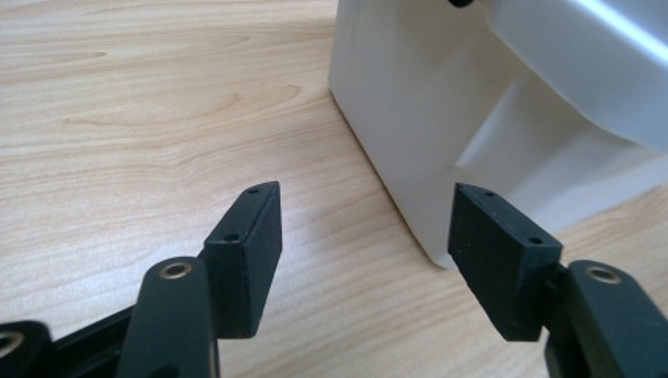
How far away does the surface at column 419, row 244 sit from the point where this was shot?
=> That's 18.9 centimeters.
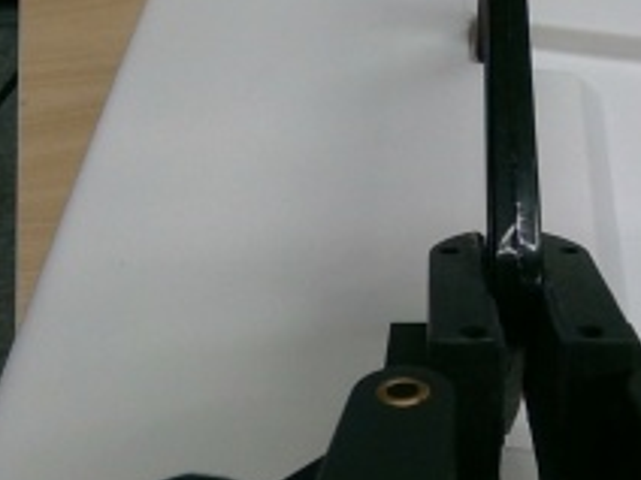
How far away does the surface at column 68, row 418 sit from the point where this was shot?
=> That's 11.6 centimeters.
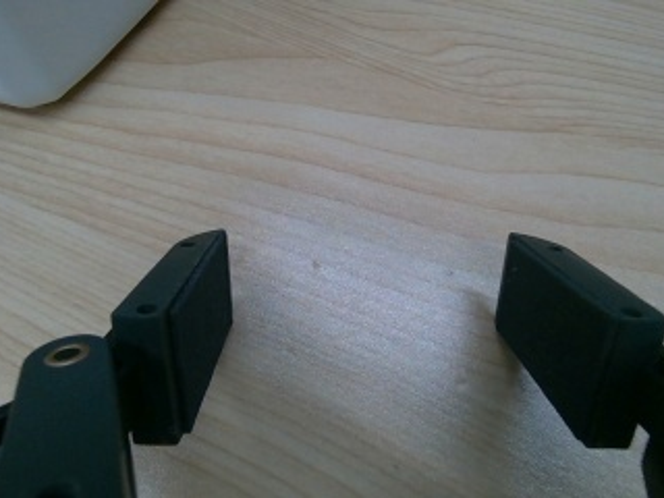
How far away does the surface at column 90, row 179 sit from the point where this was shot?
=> That's 12.6 centimeters.
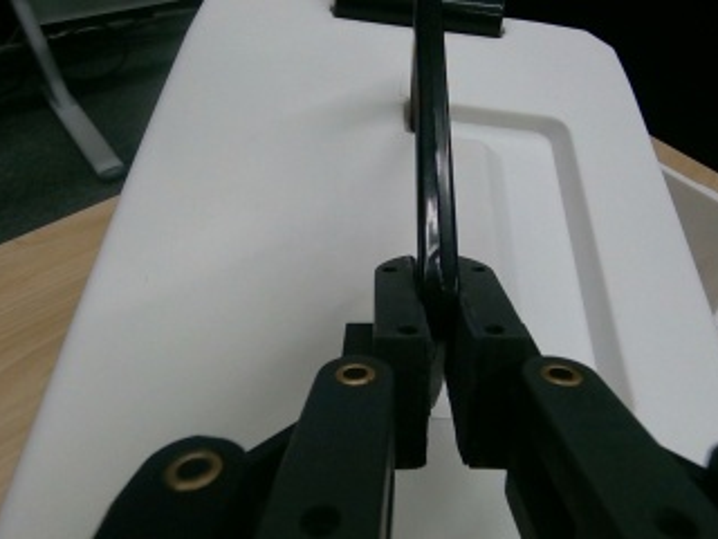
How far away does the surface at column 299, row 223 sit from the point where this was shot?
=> That's 16.5 centimeters.
